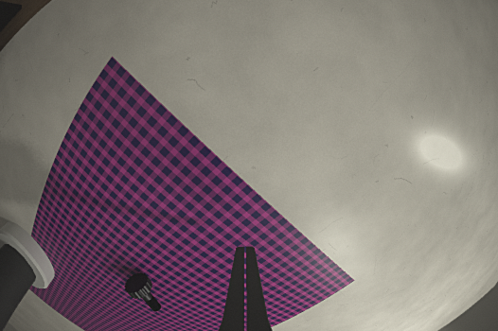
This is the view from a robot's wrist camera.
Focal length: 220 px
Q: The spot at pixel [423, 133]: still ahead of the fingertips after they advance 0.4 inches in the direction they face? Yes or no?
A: yes
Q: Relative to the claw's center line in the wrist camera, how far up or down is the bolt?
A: down 2.0 inches
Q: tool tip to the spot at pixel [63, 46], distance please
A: about 7.0 inches
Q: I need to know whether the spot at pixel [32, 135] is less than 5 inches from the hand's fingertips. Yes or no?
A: no
